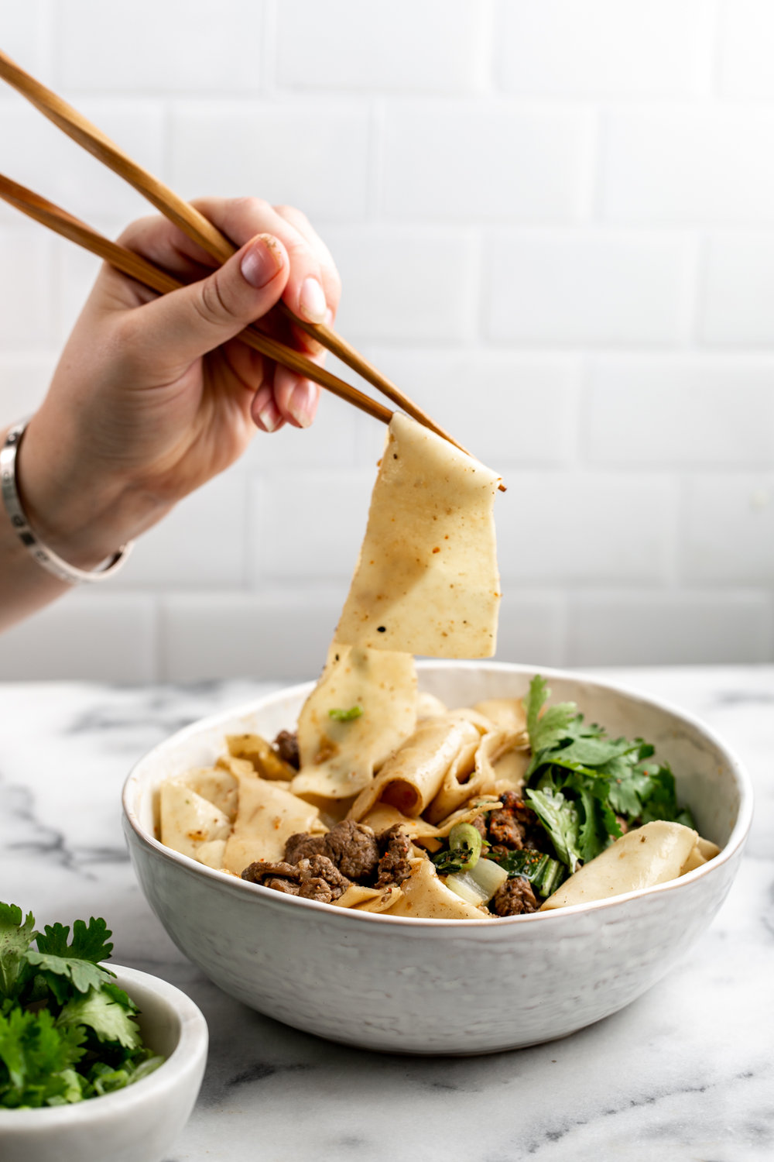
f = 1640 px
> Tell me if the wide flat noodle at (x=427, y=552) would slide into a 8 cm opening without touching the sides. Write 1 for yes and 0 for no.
1
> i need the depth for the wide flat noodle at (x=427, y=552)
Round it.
50 cm
